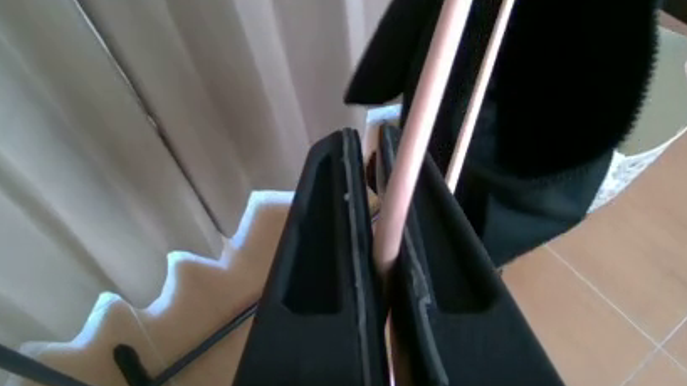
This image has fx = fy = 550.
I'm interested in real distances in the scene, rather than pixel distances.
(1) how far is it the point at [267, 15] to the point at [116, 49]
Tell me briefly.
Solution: Looks like 32.4 centimeters.
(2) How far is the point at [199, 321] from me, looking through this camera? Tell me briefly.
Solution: I'd estimate 124.9 centimeters.
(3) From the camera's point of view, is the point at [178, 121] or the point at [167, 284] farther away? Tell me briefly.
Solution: Probably the point at [167, 284].
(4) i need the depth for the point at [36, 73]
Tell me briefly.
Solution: Around 79.1 centimeters.
